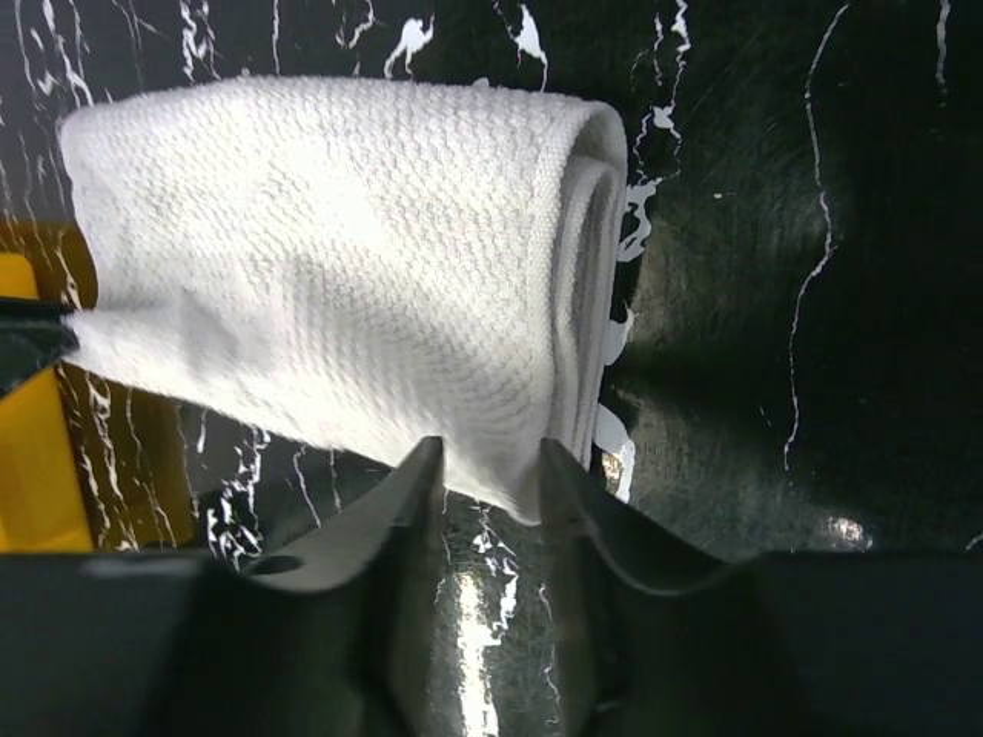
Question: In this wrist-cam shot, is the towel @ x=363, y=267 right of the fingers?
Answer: No.

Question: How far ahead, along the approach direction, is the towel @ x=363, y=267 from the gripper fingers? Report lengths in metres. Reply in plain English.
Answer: Projected onto the approach axis, the distance from the fingertips to the towel @ x=363, y=267 comes to 0.062 metres.

